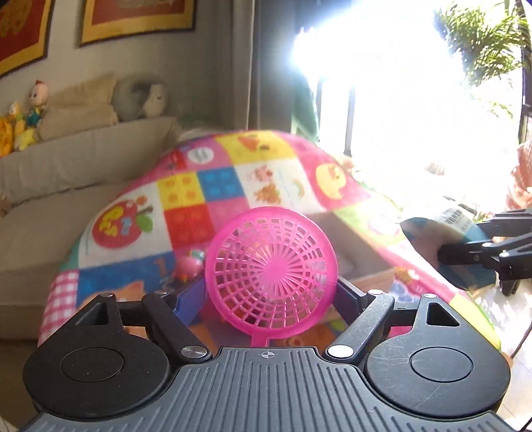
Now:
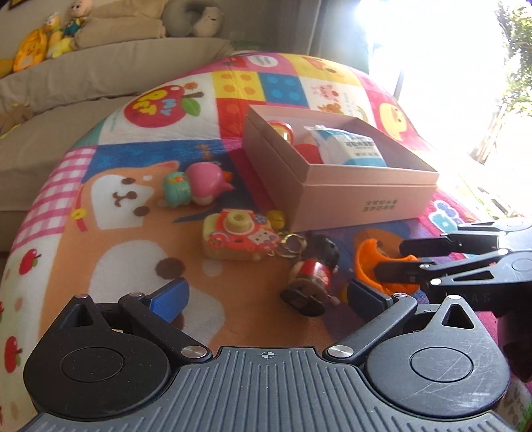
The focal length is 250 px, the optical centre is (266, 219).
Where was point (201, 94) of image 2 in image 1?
[151, 208]
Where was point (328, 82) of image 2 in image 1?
[262, 163]
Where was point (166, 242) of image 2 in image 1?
hidden
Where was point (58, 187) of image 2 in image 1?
[60, 313]
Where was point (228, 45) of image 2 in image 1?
[176, 122]
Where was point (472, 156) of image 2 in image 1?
[430, 169]
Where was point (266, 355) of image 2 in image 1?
on the gripper
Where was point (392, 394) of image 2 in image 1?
on the gripper
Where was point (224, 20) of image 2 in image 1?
[169, 95]
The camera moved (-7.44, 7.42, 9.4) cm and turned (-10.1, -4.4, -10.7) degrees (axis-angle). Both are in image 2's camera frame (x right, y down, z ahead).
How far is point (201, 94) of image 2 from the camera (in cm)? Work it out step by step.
In image 1: (151, 208)
Lens distortion: too large to triangulate
Depth: about 39.7 cm
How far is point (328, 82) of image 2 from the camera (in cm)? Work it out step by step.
In image 1: (262, 163)
Lens distortion: too large to triangulate
Depth: about 52.6 cm
